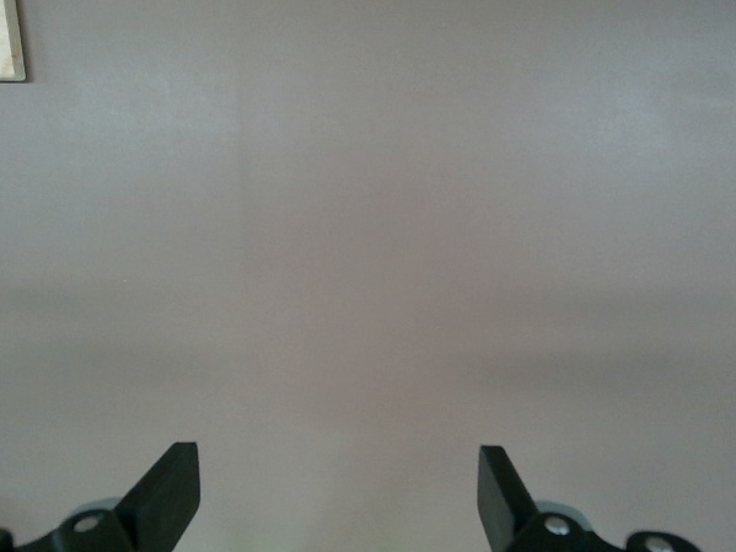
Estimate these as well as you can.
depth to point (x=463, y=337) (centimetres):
56.3
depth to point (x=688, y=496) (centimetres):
59.3
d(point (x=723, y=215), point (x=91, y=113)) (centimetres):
71.3
